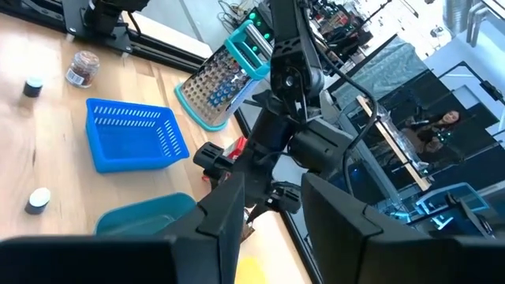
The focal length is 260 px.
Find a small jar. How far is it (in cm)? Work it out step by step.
Pixel: (83, 69)
Edge pixels: (76, 85), (91, 52)
Size in pixels = √((91 − 76)² + (85 − 52)²) = 36 px
Real size ≈ 6.3 cm
Depth = focal length × real size ÷ size in pixels = 260 × 6.3 ÷ 36 = 45.5 cm
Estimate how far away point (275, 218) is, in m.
0.628
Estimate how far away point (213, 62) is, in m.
0.585
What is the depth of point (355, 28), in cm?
353.1
